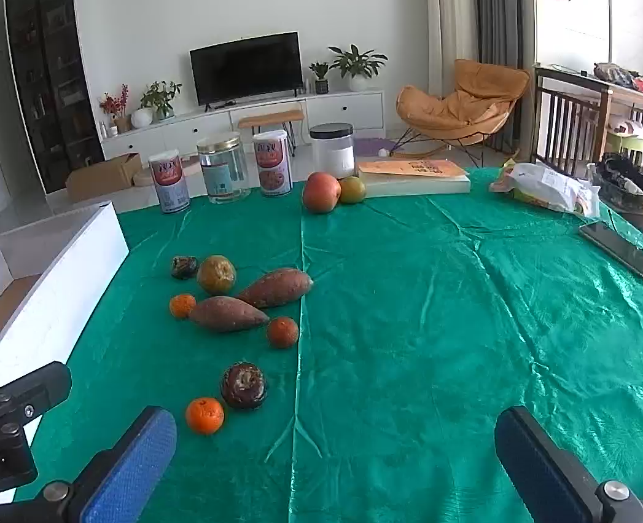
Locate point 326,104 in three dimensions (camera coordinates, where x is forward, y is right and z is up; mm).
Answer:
(2777, 32, 1226)

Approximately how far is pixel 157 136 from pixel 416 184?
8.979 ft

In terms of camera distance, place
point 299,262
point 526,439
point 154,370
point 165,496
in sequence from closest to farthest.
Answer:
point 526,439 < point 165,496 < point 154,370 < point 299,262

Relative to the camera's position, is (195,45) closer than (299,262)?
No

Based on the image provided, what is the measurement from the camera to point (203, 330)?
16.15 inches

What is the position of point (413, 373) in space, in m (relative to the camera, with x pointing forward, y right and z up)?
(0.330, 0.084, -0.102)

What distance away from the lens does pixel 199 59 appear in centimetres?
262.2

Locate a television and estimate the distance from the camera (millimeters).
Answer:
(246, 66), 2692 millimeters

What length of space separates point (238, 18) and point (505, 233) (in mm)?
2899

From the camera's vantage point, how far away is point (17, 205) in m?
3.054

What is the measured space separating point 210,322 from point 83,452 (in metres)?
0.195

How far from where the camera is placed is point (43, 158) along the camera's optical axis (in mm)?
2731

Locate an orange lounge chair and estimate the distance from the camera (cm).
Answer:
(463, 105), 213.5 cm

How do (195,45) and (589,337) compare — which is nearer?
(589,337)

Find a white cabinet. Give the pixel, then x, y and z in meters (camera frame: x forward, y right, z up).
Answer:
(210, 126), at (2.780, -0.878, 1.083)

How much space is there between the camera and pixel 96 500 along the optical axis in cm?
6.0

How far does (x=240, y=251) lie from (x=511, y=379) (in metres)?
0.404

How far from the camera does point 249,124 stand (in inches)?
104.25

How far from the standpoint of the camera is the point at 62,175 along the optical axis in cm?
283.2

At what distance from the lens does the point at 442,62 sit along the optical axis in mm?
2516
